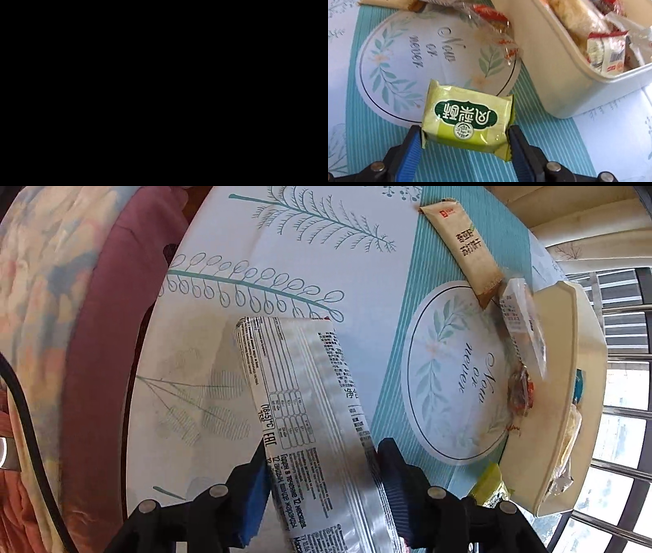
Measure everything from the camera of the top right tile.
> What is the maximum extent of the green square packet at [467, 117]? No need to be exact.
53 millimeters
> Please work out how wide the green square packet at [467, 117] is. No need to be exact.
38 millimeters
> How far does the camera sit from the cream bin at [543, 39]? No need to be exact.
149 millimeters
